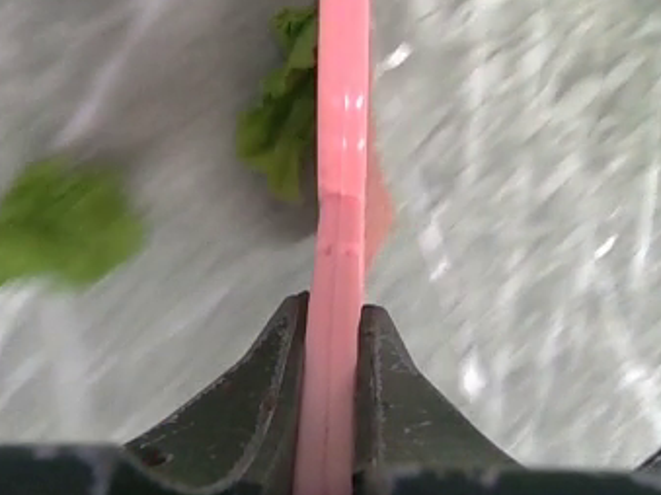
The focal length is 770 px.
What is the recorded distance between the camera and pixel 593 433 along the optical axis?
0.371 metres

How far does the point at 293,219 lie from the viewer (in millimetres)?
264

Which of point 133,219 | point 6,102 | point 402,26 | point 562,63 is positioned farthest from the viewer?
point 562,63

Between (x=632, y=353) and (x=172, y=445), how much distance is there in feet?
1.101

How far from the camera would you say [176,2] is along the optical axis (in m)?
0.227

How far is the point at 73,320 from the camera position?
23.8 centimetres

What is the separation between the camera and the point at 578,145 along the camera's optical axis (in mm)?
317

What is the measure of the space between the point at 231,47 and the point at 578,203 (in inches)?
6.67

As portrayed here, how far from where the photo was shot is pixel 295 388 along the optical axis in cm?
9.9

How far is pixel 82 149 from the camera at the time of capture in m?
0.226

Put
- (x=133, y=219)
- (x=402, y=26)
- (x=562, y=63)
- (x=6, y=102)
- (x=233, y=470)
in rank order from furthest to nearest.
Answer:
(x=562, y=63) → (x=402, y=26) → (x=133, y=219) → (x=6, y=102) → (x=233, y=470)

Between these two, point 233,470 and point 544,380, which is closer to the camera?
point 233,470

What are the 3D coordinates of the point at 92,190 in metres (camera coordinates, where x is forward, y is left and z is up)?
(0.225, 0.069, 0.017)

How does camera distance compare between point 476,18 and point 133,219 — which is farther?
point 476,18

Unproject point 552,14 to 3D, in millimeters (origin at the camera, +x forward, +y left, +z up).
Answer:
(293, -88, 92)

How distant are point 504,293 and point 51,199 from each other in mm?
184

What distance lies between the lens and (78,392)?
24.5cm

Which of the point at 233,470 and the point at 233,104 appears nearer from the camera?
the point at 233,470

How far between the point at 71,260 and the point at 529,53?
0.185 meters

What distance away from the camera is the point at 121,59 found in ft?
0.737

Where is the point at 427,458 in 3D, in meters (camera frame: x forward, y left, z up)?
(0.076, -0.010, -0.021)

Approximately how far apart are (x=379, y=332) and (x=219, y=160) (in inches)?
5.46

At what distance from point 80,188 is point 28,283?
0.033 metres
